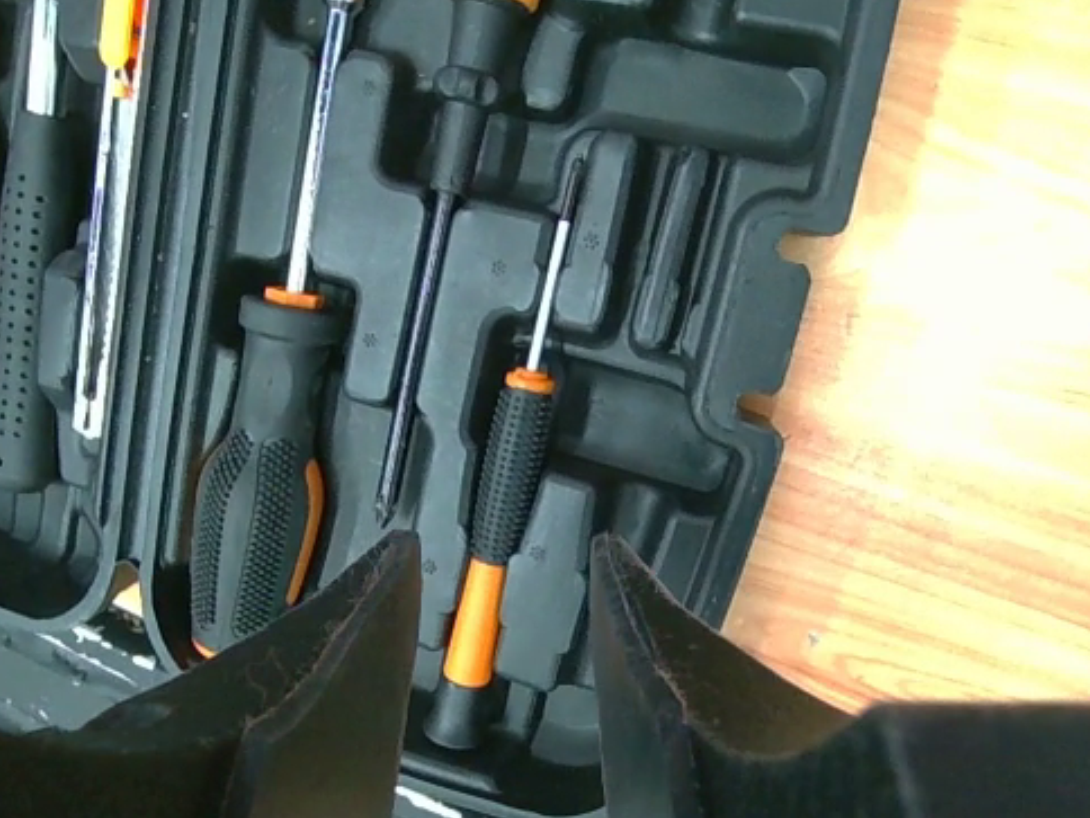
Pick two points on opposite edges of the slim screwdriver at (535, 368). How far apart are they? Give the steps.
Actual span ~ 14.0 cm
Opposite edges: (449, 746), (582, 163)
Span in pixels = sqrt((582 - 449)**2 + (746 - 163)**2) = 598 px
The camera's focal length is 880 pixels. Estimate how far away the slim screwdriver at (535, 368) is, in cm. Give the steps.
Depth = focal length * actual span / span in pixels = 880 * 14.0 / 598 = 20.6 cm
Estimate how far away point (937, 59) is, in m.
0.188
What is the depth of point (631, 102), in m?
0.194
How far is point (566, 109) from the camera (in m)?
0.195
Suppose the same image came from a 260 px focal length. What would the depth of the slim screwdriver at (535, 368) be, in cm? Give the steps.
Depth = focal length * actual span / span in pixels = 260 * 14.0 / 598 = 6.1 cm
